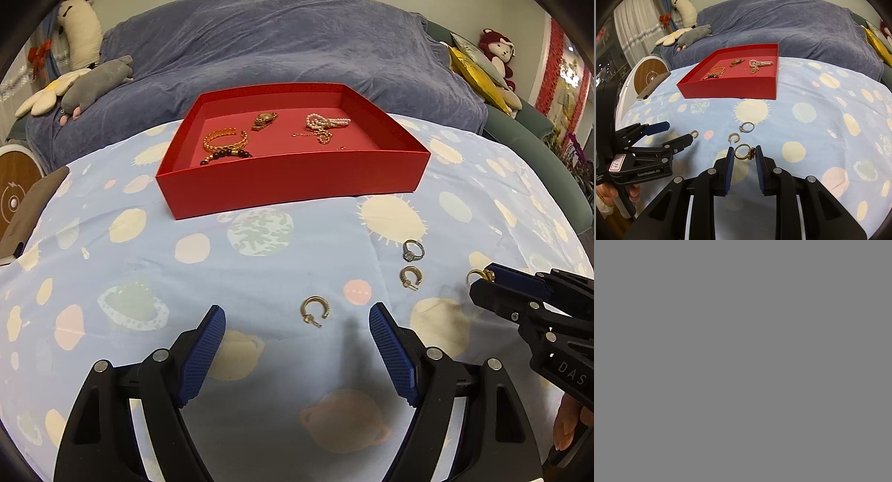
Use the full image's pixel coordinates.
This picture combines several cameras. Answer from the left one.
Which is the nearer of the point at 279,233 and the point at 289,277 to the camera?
the point at 289,277

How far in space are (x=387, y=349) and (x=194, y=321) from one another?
0.378 ft

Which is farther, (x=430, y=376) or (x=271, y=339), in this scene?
(x=271, y=339)

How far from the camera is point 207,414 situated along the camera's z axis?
9.9 centimetres

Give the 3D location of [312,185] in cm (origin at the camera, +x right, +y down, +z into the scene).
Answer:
(1.2, -5.3, 18.6)

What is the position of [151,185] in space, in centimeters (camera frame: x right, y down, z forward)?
(-16.3, -7.1, 21.2)

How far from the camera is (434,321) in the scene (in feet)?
0.45

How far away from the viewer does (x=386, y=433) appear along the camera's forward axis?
95mm

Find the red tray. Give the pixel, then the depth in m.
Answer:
(293, 183), 0.180 m

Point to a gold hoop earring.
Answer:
(315,309)

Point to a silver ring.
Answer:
(412, 250)

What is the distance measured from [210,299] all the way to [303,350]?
0.07m

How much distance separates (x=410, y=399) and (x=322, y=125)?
31.5 centimetres

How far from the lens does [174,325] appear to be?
13.0 cm

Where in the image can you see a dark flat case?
(33, 211)

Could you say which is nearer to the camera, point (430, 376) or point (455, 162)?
point (430, 376)

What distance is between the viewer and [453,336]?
13.0 cm

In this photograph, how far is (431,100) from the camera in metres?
0.69

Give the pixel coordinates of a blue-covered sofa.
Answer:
(283, 48)

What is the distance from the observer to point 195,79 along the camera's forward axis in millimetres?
572

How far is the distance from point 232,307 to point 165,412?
0.10 m

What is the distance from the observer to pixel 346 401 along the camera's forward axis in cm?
10.9
